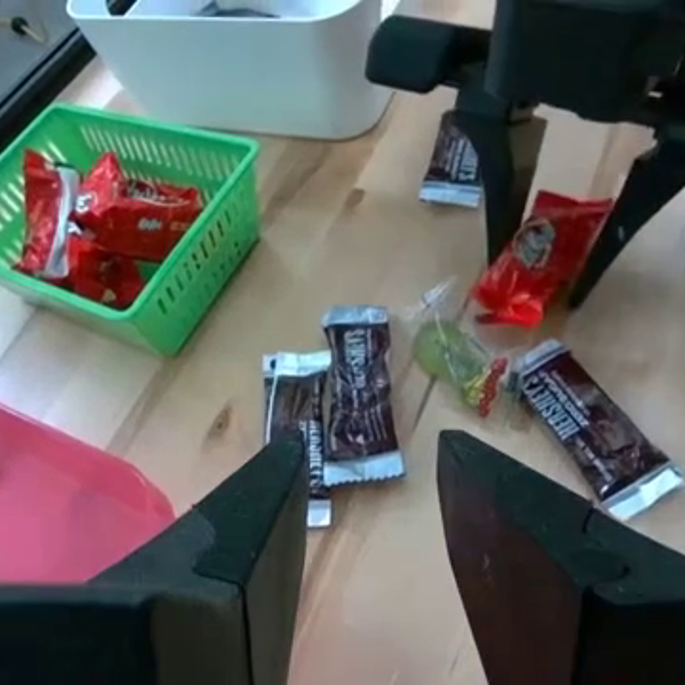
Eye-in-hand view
Could you check whether the white bin at pixel column 250, row 75 is right or left of the gripper in this image? -> left
Advancing 20 centimetres: do the gripper fingertips pass the green basket at pixel column 183, row 155? -> no
Quick one: is the gripper right or left of the green basket at pixel column 183, row 155 in the frame? -> right
Avoiding the green basket at pixel column 183, row 155: gripper up or down in frame? -> down
